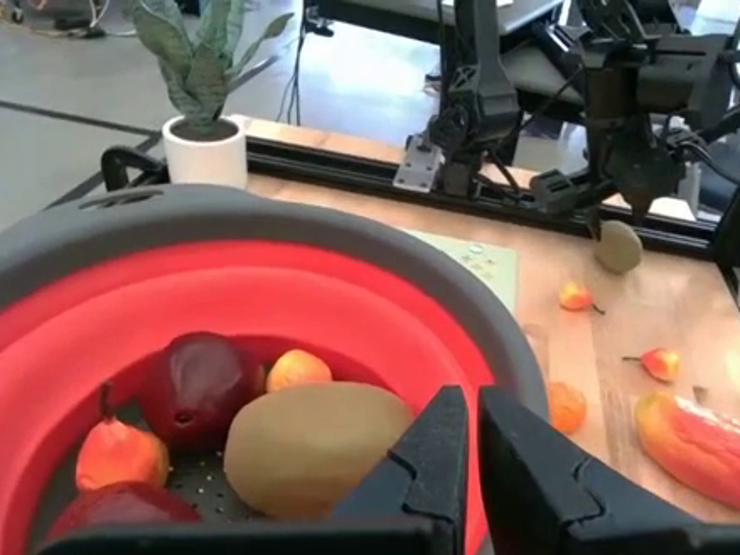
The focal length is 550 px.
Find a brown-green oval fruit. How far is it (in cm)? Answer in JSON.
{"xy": [314, 432], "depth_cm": 17.9}
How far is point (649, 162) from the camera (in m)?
0.524
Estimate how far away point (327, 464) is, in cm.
17.4
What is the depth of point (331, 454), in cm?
17.5
